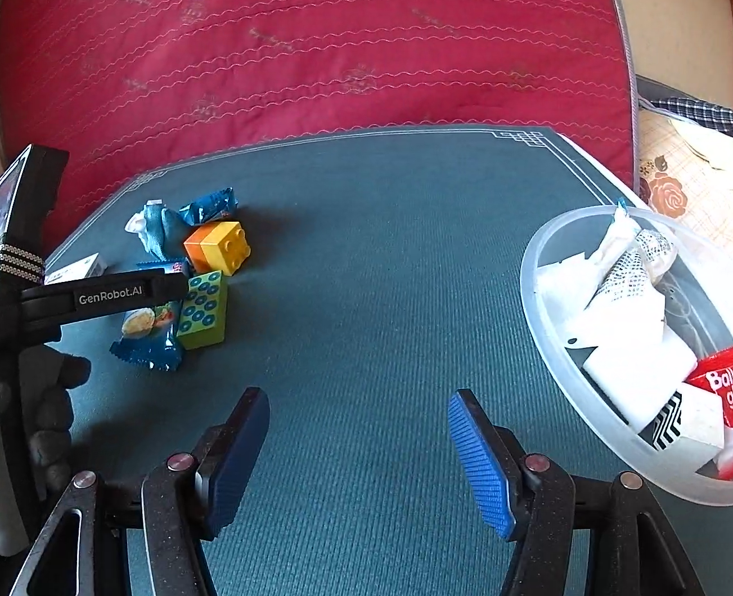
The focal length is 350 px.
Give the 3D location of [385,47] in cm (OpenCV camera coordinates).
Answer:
(3.8, -46.6, 52.4)

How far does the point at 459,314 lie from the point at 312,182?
0.25 m

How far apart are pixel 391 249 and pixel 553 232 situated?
118 millimetres

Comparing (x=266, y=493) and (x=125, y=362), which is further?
(x=125, y=362)

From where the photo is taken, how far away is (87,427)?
0.16m

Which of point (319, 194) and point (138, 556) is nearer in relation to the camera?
point (138, 556)

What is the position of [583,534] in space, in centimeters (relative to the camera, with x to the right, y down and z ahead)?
(9.1, 9.7, 9.7)

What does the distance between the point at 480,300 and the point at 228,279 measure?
0.18 m

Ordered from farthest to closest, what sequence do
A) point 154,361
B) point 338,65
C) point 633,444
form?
point 338,65 → point 154,361 → point 633,444

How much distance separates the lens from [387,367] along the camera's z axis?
179 millimetres

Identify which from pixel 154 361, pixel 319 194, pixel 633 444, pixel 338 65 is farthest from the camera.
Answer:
pixel 338 65

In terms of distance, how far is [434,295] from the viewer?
0.21 metres

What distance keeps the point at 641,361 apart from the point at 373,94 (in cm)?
60.9

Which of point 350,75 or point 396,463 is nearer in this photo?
point 396,463

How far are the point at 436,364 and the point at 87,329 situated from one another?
28.4 cm

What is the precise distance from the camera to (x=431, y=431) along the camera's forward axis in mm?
148

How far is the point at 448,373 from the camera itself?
0.562ft

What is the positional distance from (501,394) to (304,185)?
0.30 metres

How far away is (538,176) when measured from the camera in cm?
33.3

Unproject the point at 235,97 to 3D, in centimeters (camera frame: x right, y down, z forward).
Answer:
(-25.5, -39.8, 57.0)

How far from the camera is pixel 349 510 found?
125mm

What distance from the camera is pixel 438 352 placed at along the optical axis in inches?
7.16

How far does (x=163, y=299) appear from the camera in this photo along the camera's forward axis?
0.16 meters
